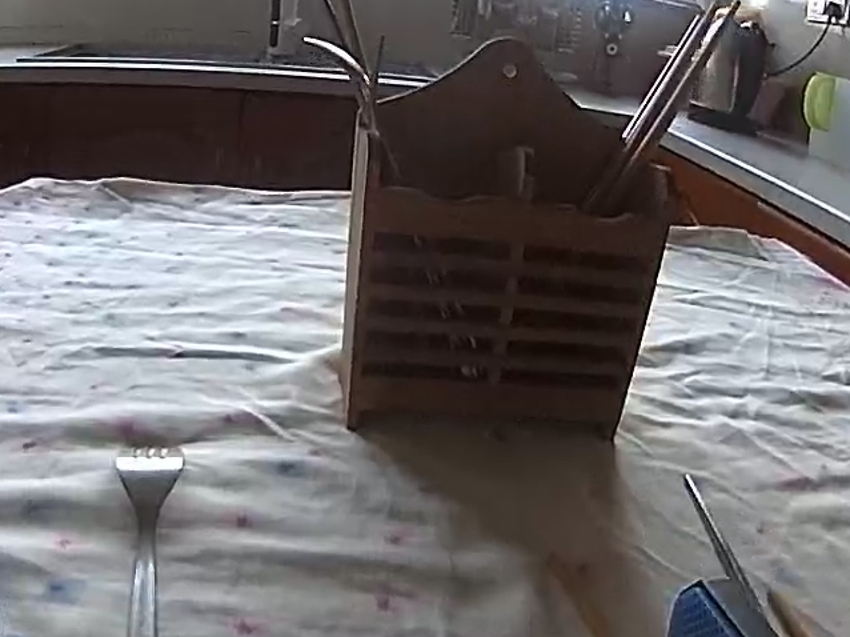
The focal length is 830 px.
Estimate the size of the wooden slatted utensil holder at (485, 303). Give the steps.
True span ≈ 19.0 cm
Edges: (502, 419), (516, 42)
Span in the image = √((516 - 502)² + (419 - 42)²) = 377 px
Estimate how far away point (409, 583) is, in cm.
29.1
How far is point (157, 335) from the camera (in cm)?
46.4
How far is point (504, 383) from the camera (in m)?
0.39
